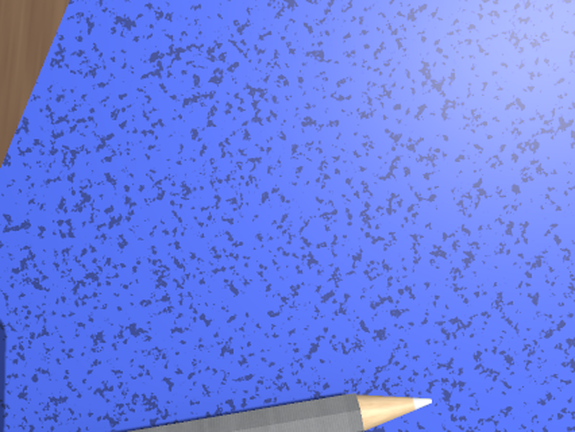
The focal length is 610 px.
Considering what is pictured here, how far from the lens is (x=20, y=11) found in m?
0.147

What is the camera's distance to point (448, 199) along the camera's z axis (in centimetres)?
15.5

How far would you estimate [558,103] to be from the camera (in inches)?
6.11

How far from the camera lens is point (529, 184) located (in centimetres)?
15.6

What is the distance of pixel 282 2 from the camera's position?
15.0 cm

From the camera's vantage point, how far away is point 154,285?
153mm

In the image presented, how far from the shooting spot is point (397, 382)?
158 millimetres

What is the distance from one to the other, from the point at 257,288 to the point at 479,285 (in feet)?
0.184

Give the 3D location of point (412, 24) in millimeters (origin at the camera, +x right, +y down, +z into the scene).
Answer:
(30, -47, 152)

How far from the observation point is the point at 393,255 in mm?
156

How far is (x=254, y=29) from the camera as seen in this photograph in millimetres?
150

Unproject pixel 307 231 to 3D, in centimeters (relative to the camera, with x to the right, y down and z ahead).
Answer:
(0.5, 0.4, 15.4)

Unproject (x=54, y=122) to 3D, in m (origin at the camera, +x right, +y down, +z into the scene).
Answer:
(-0.059, -0.024, 0.149)
